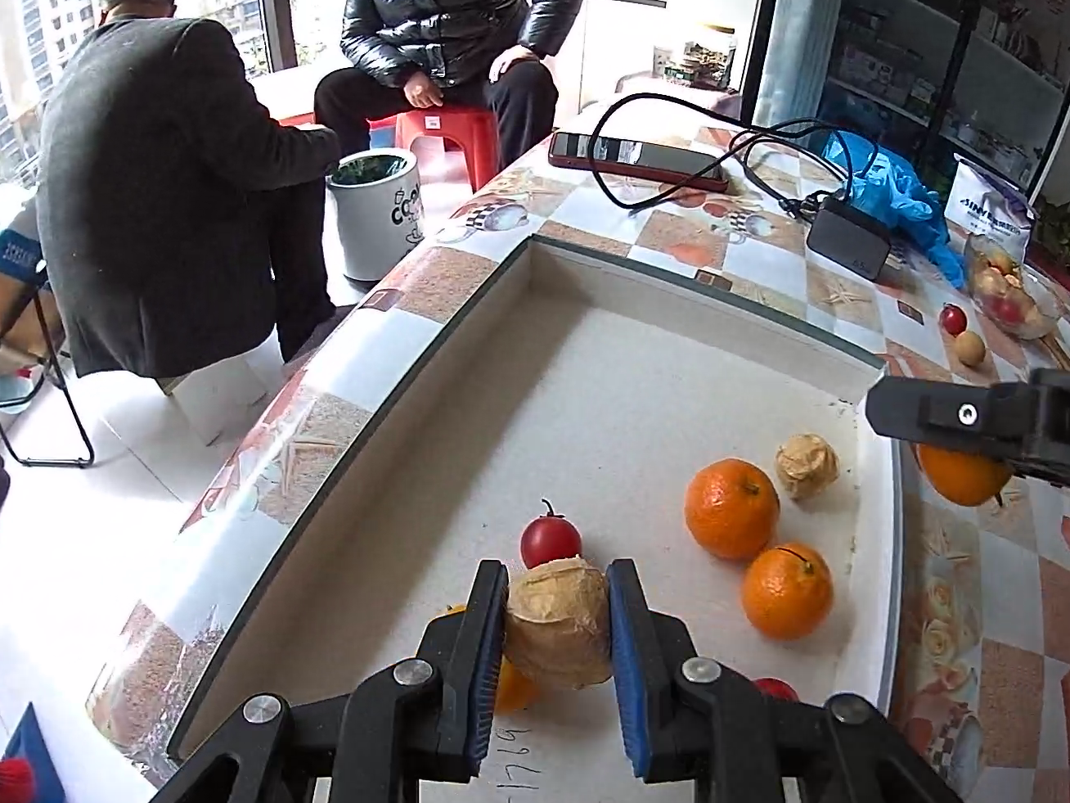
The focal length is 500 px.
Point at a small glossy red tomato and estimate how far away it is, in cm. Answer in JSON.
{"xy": [550, 539], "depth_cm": 17.2}
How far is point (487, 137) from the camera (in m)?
1.234
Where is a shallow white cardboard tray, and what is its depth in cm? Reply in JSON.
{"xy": [647, 349], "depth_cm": 25.7}
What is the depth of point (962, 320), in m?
0.290
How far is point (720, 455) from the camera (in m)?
0.221
